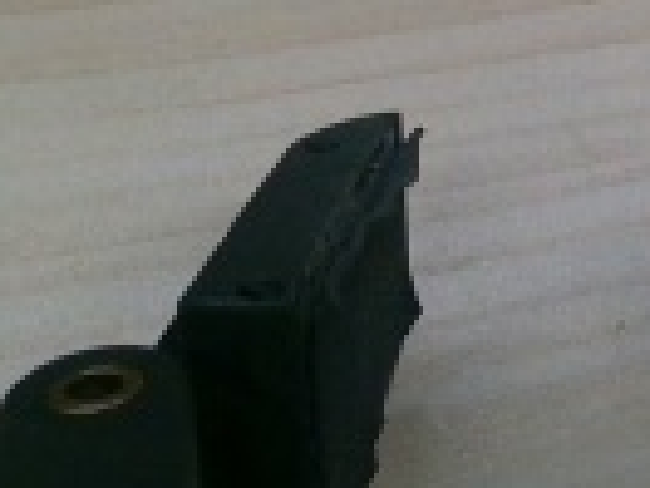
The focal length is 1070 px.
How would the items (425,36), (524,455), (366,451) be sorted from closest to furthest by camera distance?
(366,451) → (524,455) → (425,36)

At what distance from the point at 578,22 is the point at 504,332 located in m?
0.04

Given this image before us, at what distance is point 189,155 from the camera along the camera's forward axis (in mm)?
133

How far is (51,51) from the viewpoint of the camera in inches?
5.59

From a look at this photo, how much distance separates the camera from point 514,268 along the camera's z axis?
0.401ft

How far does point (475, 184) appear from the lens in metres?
0.13

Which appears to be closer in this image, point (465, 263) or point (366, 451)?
point (366, 451)

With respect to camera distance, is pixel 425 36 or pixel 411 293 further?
pixel 425 36

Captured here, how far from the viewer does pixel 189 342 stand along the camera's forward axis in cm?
7.7

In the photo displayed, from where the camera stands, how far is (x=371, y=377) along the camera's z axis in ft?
0.28

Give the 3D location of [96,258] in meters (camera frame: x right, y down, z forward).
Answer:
(-0.024, 0.001, 0.128)

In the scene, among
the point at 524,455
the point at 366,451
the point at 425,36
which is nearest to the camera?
the point at 366,451

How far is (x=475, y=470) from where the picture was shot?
11.3 cm

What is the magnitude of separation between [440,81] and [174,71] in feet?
0.11

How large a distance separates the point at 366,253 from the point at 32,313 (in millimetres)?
54

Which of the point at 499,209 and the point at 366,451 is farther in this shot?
the point at 499,209

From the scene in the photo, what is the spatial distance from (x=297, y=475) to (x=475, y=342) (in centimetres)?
4.6

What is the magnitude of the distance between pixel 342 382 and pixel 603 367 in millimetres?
46

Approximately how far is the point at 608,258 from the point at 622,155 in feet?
0.05

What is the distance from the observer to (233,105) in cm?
13.6

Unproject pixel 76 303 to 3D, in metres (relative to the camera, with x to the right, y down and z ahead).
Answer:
(-0.026, 0.006, 0.126)

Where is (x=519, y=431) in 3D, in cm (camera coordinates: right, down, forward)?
(2.1, 2.0, 11.4)

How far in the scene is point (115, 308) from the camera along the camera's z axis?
12.5 cm
